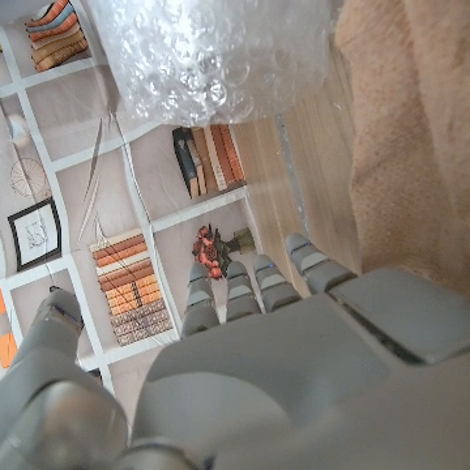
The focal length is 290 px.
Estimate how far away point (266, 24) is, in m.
0.111
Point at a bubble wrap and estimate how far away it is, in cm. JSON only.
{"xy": [218, 60], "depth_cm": 11.4}
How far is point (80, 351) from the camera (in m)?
0.555
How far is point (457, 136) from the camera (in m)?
0.075
